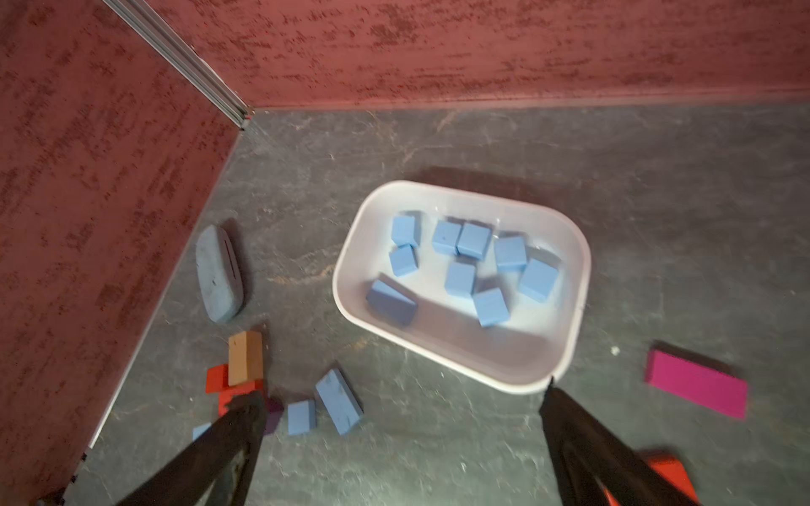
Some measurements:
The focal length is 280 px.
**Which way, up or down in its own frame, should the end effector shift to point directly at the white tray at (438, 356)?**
The gripper should go down.

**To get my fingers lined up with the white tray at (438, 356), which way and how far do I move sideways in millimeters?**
About 34 mm to the right, I think.

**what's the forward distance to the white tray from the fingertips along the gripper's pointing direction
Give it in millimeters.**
Estimated 130 mm.

